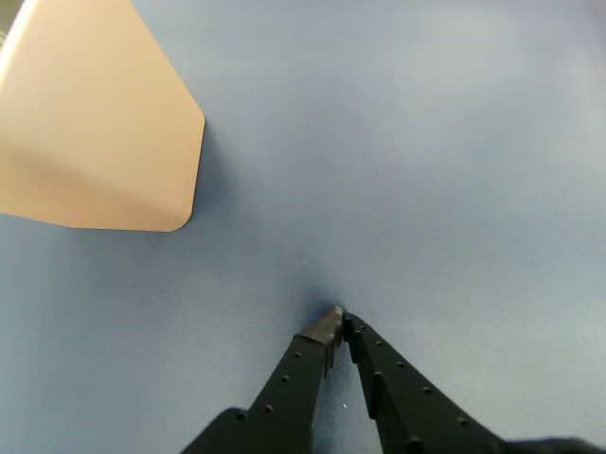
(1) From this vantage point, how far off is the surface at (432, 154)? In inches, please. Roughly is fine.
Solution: 6in.
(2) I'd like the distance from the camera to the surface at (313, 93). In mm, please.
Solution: 164mm.
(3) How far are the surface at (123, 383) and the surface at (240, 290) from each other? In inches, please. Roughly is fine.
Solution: 3in.
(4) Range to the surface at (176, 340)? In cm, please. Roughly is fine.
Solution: 14cm.
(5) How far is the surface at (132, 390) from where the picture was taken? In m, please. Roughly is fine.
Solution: 0.13m.
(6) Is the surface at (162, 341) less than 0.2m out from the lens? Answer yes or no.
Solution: Yes.
